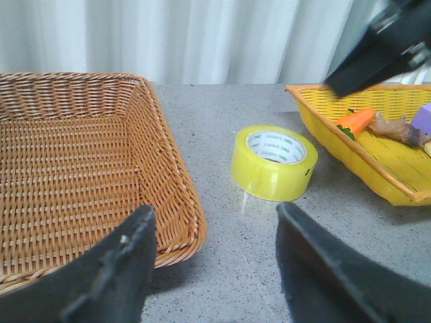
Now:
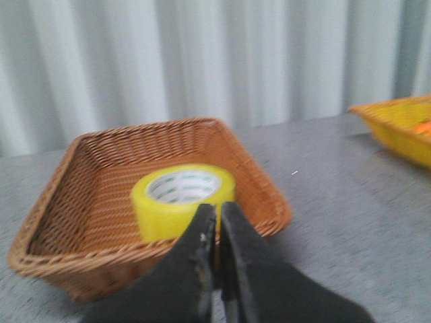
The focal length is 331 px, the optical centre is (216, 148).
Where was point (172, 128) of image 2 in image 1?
[89, 81]
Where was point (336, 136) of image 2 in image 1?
[267, 111]
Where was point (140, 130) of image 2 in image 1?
[47, 79]
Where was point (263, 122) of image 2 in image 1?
[197, 78]
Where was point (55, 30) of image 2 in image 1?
out of view
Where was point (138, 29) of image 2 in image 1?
out of view
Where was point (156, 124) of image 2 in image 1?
[69, 75]
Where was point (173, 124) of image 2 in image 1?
[91, 78]
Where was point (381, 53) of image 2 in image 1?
[327, 24]
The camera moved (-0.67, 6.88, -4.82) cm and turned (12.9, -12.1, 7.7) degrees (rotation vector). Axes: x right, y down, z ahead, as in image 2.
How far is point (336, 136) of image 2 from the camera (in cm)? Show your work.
Match in image 1: (267, 111)
Lens distortion: small
Without the rotation = (267, 111) rotated by (-12.9, 12.1, -7.7) degrees = (341, 174)
Disparity in y = 174 - 136 = 38 px
Pixels from centre = 174 - 148 = 26 px
Depth = (focal length * move down - pixels from centre * move ahead) / disparity = (331 * 6.88 - 26 * (-4.82)) / 38 = (2277.28 - (-125.32)) / 38 = 2402.6 / 38 = 63.2 cm
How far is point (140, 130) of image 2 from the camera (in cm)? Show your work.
Match in image 1: (47, 79)
Lens distortion: small
Without the rotation = (47, 79) rotated by (-12.9, 12.1, -7.7) degrees = (127, 174)
Disparity in y = 174 - 130 = 44 px
Pixels from centre = 174 - 148 = 26 px
Depth = (focal length * move down - pixels from centre * move ahead) / disparity = (331 * 6.88 - 26 * (-4.82)) / 44 = (2277.28 - (-125.32)) / 44 = 2402.6 / 44 = 54.6 cm
